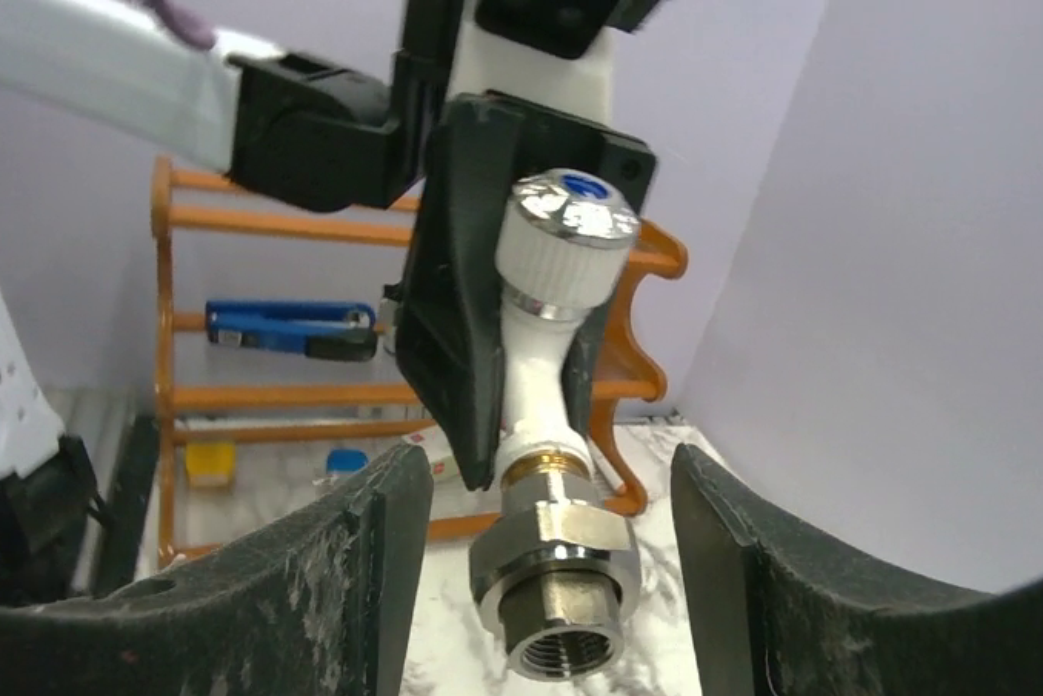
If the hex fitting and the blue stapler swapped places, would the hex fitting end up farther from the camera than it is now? yes
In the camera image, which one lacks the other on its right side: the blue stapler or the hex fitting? the hex fitting
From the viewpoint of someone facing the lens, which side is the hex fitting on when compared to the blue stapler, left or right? left
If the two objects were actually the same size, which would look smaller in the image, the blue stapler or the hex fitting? the blue stapler
